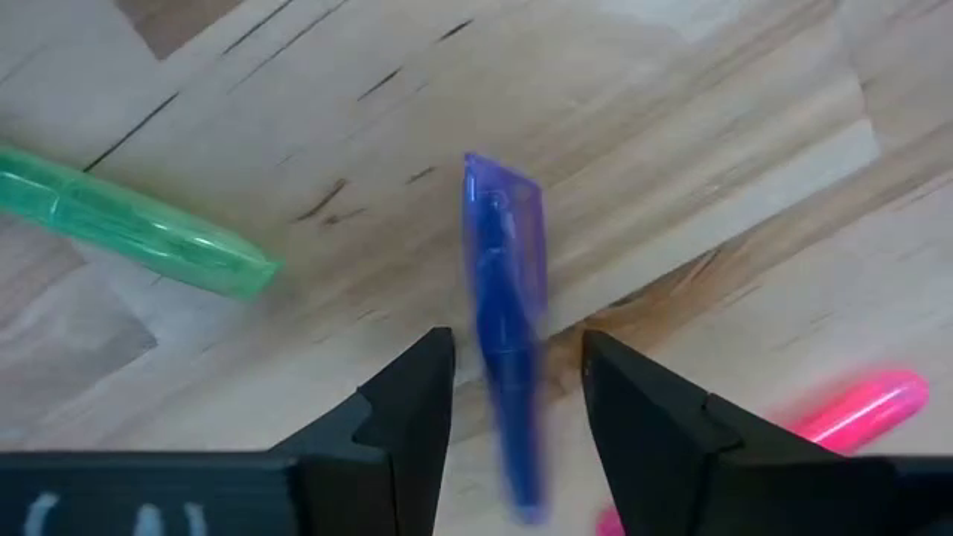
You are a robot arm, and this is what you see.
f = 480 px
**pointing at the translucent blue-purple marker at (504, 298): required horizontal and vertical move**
Move 0.6 cm to the left and 2.0 cm up.

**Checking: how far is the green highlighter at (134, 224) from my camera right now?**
Depth: 8.9 cm.

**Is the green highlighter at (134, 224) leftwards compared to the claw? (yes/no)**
yes

